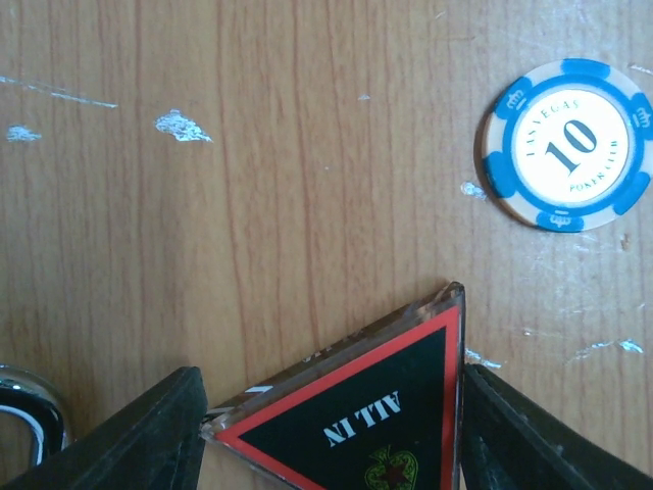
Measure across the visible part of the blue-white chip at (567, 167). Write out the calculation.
Real size ≈ 3.9 cm
Edges: (567, 59), (567, 231)
Size in the image = 231 − 59 = 172 px
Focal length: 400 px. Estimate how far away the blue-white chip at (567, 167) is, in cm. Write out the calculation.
Distance = focal length × real size / size in the image = 400 × 3.9 / 172 = 9.1 cm
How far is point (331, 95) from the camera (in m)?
0.094
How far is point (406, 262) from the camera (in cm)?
9.6
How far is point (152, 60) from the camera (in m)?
0.093
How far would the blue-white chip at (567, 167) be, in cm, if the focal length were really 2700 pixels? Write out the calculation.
Distance = focal length × real size / size in the image = 2700 × 3.9 / 172 = 61.2 cm
